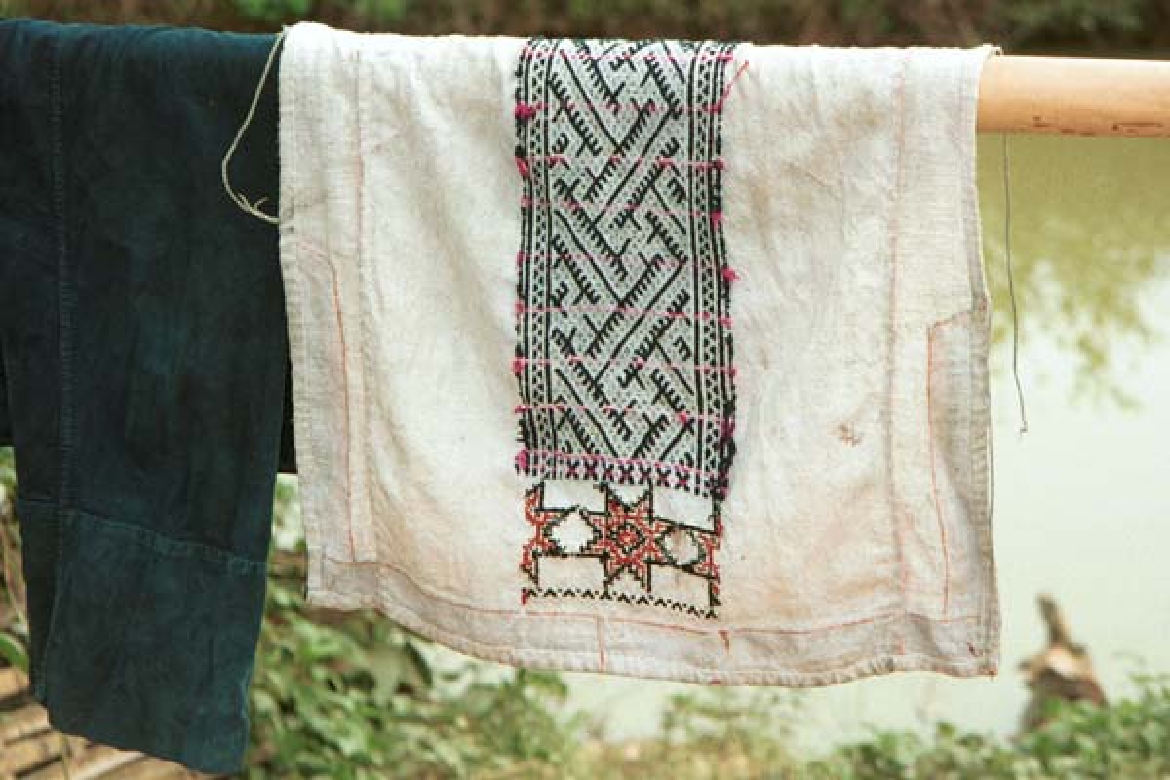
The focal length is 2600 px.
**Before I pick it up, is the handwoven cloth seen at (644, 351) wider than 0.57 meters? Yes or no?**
no

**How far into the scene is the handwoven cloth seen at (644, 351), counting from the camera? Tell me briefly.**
The handwoven cloth seen at (644, 351) sits about 1.65 meters away.

